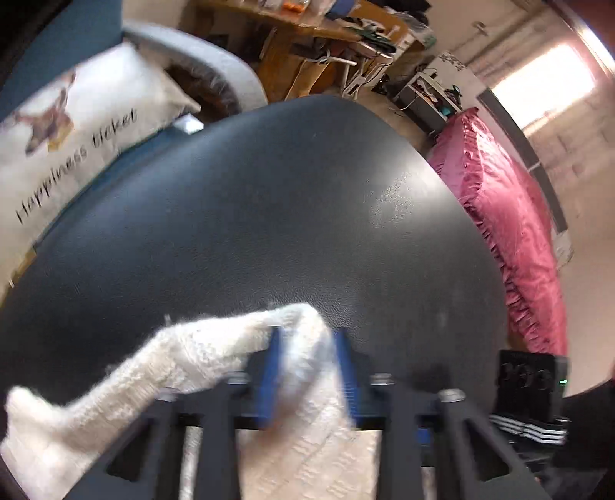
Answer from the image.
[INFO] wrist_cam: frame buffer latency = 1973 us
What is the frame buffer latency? The frame buffer latency is 1973 us.
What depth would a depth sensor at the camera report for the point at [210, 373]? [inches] 4.4
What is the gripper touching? White knitted fabric
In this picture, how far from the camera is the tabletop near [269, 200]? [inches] 7.4
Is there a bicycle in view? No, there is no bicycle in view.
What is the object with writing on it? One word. Pillow
